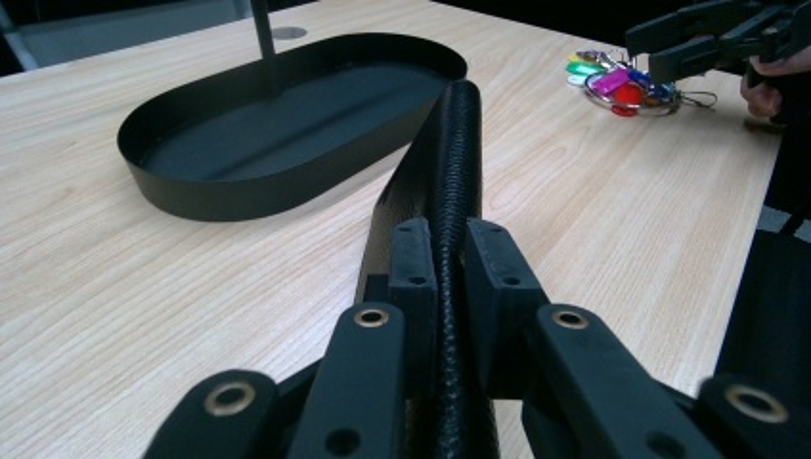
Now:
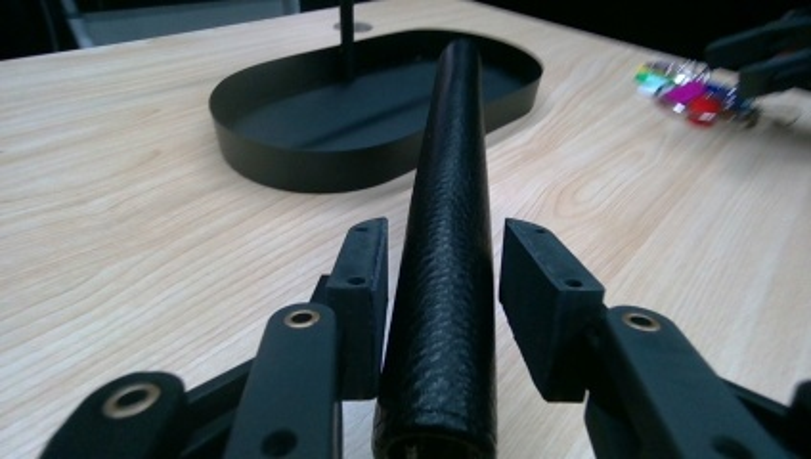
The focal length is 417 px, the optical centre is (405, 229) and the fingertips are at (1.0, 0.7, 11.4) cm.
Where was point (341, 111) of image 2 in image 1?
[266, 129]
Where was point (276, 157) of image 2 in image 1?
[185, 190]
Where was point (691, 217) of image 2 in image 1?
[604, 213]
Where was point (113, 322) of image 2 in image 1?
[10, 381]
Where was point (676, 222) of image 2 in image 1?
[588, 220]
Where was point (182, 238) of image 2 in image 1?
[91, 282]
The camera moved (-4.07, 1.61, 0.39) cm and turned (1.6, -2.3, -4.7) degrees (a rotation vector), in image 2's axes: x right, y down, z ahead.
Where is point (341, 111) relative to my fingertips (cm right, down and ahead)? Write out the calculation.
Match in image 1: (266, 129)
Lens distortion: small
With the camera's turn undone = (266, 129) rotated by (-1.6, 2.3, 4.7) degrees = (293, 132)
Parallax in x = 293 - 341 = -48 px
Pixels from centre = 293 - 405 = -112 px
Depth = (focal length * move right - pixels from centre * move ahead) / parallax = (417 * (-4.07) - (-112) * 0.39) / (-48) = (-1697.19 - (-43.68)) / (-48) = -1653.51 / (-48) = 34.4 cm
Right of the camera = (x - centre x) * depth / focal length = (341 - 405) * 34.4 / 417 = -5.3 cm
Down from the camera = (y - centre y) * depth / focal length = (111 - 229) * 34.4 / 417 = -9.7 cm
From the fingertips = (right, down, depth) - fingertips = (-5.3, -9.7, 34.4) - (1.0, 0.7, 11.4) = (-6.3, -10.4, 23.0) cm
Between the fingers? no
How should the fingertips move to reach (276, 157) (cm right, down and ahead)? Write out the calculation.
Match in image 1: (185, 190)
Lens distortion: small
With the camera's turn undone = (185, 190) rotated by (-1.6, 2.3, 4.7) degrees = (210, 186)
Parallax in x = 210 - 276 = -66 px
Pixels from centre = 210 - 405 = -195 px
Depth = (focal length * move right - pixels from centre * move ahead) / parallax = (417 * (-4.07) - (-195) * 0.39) / (-66) = (-1697.19 - (-76.05)) / (-66) = -1621.14 / (-66) = 24.6 cm
Right of the camera = (x - centre x) * depth / focal length = (276 - 405) * 24.6 / 417 = -7.6 cm
Down from the camera = (y - centre y) * depth / focal length = (157 - 229) * 24.6 / 417 = -4.2 cm
From the fingertips = (right, down, depth) - fingertips = (-7.6, -4.2, 24.6) - (1.0, 0.7, 11.4) = (-8.6, -4.9, 13.2) cm
Between the fingers? no
